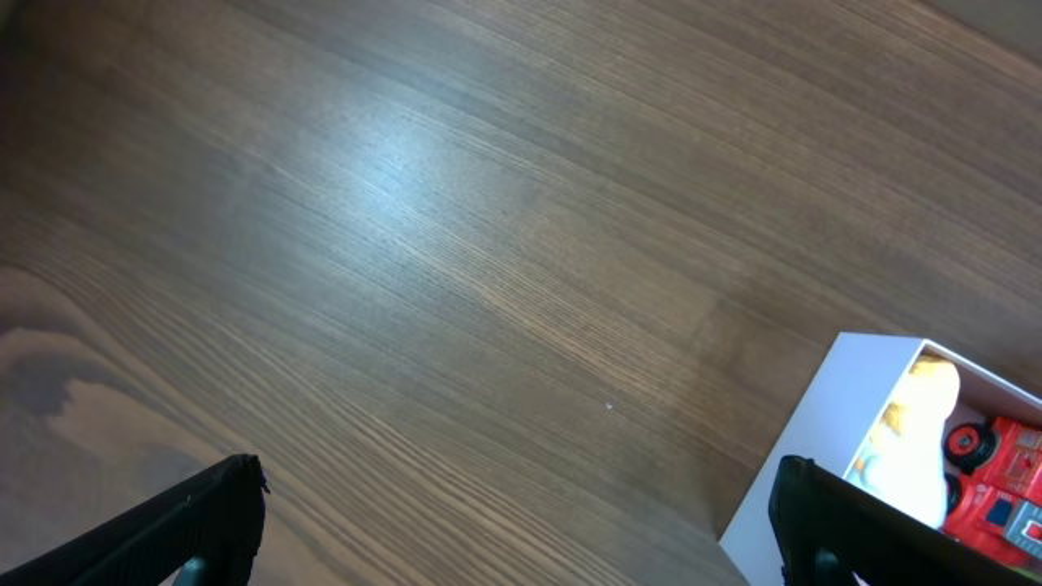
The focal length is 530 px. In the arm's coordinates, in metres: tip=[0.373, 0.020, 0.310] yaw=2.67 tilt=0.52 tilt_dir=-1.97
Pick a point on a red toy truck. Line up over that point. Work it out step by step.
Red toy truck: pixel (993, 450)
Going straight down, the gripper lands at: (536, 360)
Offset right in the picture ≈ 0.322 m
Offset up in the picture ≈ -0.056 m
Picture right, in the arm's axes = (cos(yaw), sin(yaw)) = (cos(2.67), sin(2.67)) = (-0.891, 0.454)
Picture up, in the arm's axes = (-sin(yaw), cos(yaw)) = (-0.454, -0.891)
Move = offset right * picture right + offset up * picture up = 0.322 * (-0.891, 0.454) + (-0.056) * (-0.454, -0.891) = (-0.261, 0.196) m
Goal = tip + move = (0.373, 0.020) + (-0.261, 0.196) = (0.112, 0.216) m
Length of the move = sqrt((-0.261)^2 + 0.196^2) = 0.326 m
Lined up to begin with (within 0.02 m)? 0.326 >= 0.02, so no
